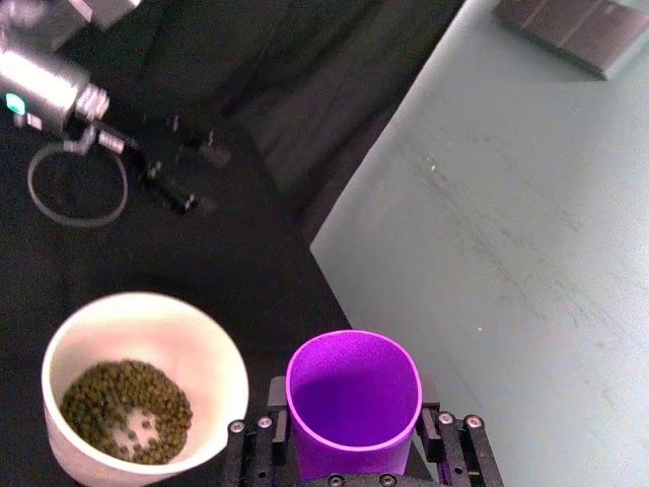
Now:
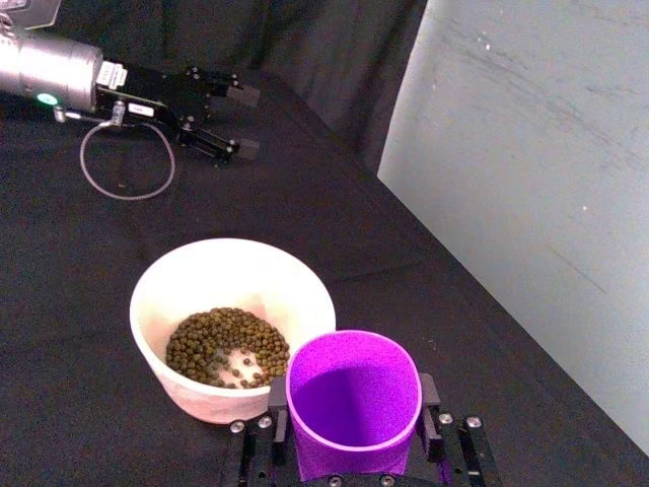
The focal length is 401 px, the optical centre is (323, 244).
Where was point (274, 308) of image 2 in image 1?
[187, 371]
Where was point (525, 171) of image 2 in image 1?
[440, 282]
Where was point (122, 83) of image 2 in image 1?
[101, 113]
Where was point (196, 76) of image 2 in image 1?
[175, 126]
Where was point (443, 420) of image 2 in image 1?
on the gripper
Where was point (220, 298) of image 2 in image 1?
[136, 350]
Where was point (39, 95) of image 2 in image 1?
[7, 96]
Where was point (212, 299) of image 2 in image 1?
[128, 349]
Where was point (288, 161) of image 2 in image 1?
[235, 218]
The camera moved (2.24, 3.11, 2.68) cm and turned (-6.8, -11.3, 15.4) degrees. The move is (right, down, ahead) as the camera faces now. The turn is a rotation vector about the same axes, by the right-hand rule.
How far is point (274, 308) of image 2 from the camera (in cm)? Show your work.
Same point in image 1: (187, 371)
Lens distortion: small
With the camera's turn undone = (187, 371) rotated by (6.8, 11.3, -15.4) degrees = (302, 336)
Disparity in x = 302 - 274 = 28 px
Pixels from centre = 302 - 323 = -21 px
Depth = (focal length * move right - pixels from centre * move ahead) / disparity = (401 * 2.24 - (-21) * 2.68) / 28 = (898.24 - (-56.28)) / 28 = 954.52 / 28 = 34.1 cm
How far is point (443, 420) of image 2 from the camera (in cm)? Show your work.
Same point in image 1: it moves with the camera, so can't triangulate
Depth by eye ~ 13.9 cm
